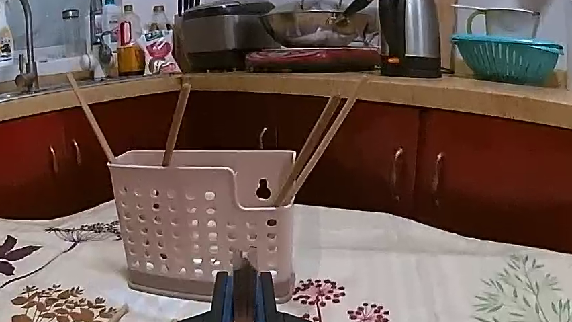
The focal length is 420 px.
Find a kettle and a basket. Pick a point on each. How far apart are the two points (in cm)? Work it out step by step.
Kettle: pixel (405, 2), depth: about 79.6 cm
Basket: pixel (201, 212), depth: about 39.4 cm
Offset across the image: about 57.6 cm
Depth offset = 79.6 - 39.4 = 40.2 cm
Total distance = sqrt(offset across the image^2 + depth offset^2) = sqrt(57.6^2 + 40.2^2) = 70.2 cm
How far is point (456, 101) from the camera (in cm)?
62.9
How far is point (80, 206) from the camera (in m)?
1.01
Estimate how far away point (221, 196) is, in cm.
38.4
